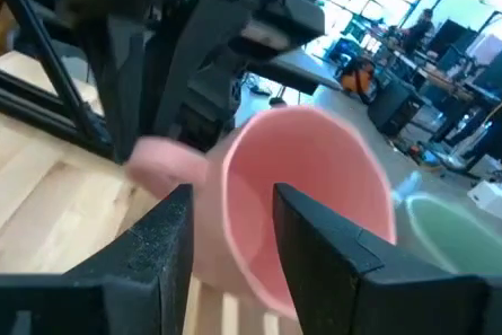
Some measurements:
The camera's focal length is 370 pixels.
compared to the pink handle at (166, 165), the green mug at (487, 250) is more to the right in this shot.
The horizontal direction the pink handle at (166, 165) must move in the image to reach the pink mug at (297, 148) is right.
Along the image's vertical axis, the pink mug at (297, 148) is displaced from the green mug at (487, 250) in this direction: up.
